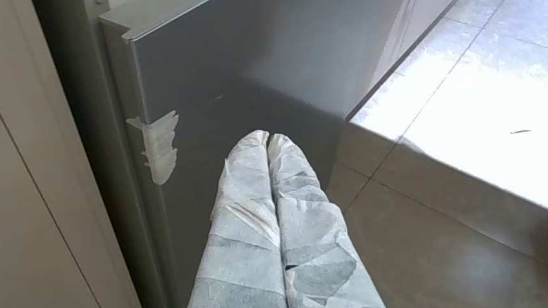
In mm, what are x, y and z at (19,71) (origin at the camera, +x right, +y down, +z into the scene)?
(-239, -78, 376)

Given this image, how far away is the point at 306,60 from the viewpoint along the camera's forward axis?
72.7 centimetres

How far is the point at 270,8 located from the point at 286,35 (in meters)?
0.079

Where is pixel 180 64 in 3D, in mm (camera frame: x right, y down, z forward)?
(-98, -93, 438)

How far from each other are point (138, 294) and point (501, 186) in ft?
3.894

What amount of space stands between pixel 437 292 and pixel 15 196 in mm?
1057

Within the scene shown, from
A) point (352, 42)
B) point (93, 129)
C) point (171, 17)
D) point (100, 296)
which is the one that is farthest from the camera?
point (352, 42)

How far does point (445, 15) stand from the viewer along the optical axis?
2296 millimetres

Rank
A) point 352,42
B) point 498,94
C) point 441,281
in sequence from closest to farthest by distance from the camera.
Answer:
point 352,42 → point 441,281 → point 498,94

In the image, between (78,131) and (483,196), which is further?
(483,196)

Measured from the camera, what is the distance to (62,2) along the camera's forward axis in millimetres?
389

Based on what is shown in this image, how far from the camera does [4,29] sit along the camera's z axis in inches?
13.69

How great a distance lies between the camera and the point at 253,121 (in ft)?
2.154

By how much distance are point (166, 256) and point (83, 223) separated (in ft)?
0.481

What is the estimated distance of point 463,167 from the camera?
1494mm

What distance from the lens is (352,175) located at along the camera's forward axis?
142.7 cm

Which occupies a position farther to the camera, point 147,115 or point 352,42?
point 352,42

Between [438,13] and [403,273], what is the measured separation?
1374 millimetres

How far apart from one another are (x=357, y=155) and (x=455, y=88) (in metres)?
0.624

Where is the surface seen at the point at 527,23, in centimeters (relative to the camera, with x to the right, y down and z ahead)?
(125.3, -64.7, 226.8)

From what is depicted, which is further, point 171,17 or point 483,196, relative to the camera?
point 483,196

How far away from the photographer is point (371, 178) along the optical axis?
4.670ft

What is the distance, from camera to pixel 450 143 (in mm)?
1579
